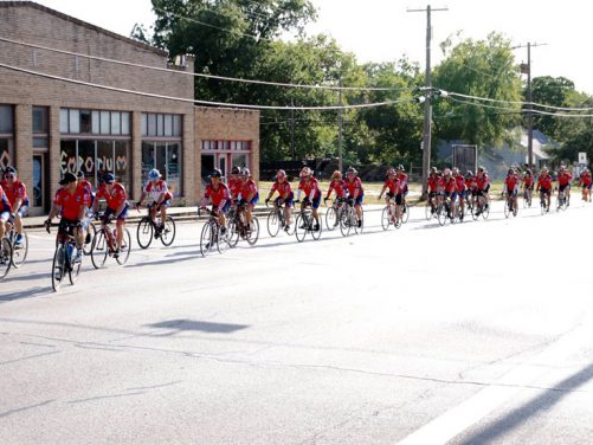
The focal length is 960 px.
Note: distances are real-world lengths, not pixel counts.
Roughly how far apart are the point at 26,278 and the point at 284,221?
34.0 feet

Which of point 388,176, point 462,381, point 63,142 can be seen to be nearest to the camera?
point 462,381

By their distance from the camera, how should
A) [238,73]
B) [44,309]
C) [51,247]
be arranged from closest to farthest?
[44,309]
[51,247]
[238,73]

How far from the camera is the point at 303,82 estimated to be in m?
73.2

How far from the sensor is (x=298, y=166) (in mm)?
79002

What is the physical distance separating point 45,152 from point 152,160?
19.8 ft

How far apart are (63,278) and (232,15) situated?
54.8 metres

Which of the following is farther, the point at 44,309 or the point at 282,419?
the point at 44,309

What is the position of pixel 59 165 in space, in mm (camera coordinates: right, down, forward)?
(-8400, -2037, 34272)

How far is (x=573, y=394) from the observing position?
8056 mm

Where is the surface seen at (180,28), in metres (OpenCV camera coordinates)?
(-8.47, -14.14, 70.46)

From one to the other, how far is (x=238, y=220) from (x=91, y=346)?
42.9 feet

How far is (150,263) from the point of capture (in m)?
19.4

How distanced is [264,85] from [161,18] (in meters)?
11.8

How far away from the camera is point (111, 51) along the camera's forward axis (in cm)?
3654

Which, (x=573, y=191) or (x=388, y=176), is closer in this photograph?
(x=388, y=176)

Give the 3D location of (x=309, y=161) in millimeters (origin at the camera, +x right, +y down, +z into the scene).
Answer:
(1078, -5046, 79743)

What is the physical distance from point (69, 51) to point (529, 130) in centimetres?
3954

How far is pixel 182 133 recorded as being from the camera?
4061 centimetres

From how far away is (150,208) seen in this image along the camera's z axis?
23004mm

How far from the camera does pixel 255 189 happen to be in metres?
23.2

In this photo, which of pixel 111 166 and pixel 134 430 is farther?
pixel 111 166

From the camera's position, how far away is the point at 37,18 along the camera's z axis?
1314 inches
